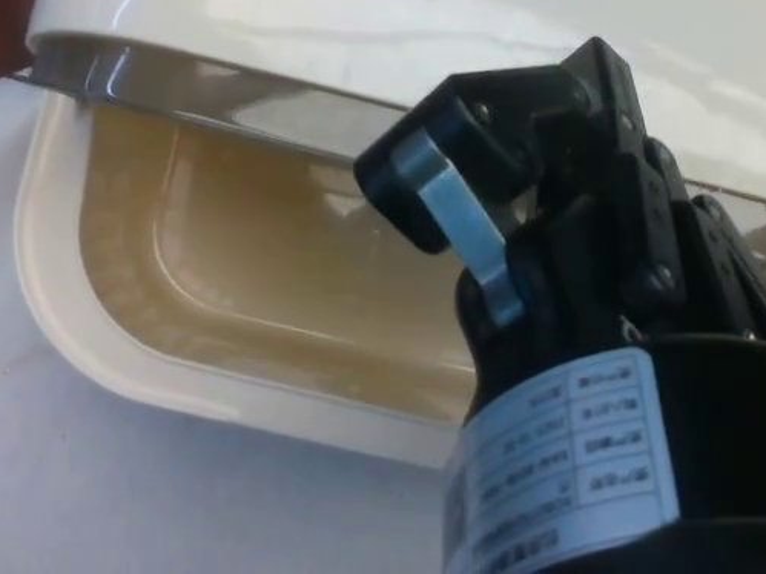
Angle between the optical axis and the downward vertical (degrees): 9
